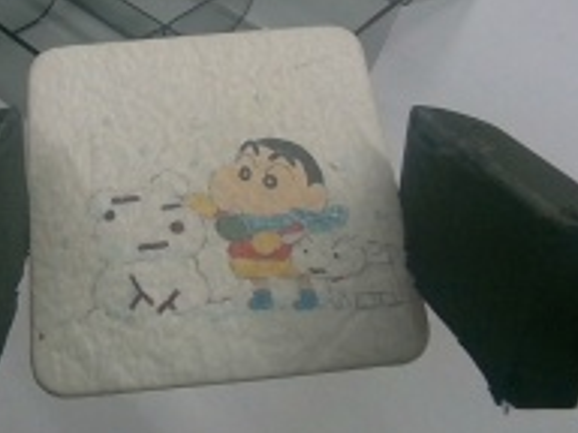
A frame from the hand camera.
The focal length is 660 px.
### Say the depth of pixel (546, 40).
Approximately 331 mm

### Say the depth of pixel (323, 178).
Approximately 93 mm

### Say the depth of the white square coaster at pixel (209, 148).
Approximately 92 mm

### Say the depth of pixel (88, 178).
Approximately 88 mm

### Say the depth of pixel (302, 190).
Approximately 92 mm

